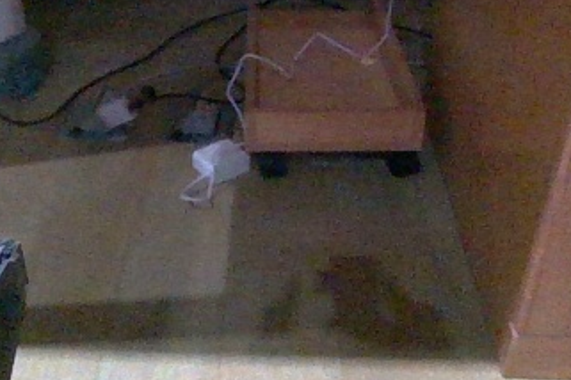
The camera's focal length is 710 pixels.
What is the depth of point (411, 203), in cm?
96.7
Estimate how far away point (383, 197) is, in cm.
97.5
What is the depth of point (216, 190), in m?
0.993
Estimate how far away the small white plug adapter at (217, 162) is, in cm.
102.4
